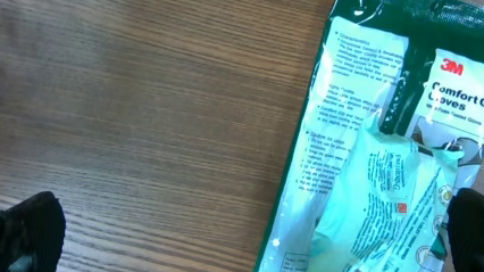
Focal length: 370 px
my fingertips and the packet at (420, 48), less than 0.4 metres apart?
Yes.
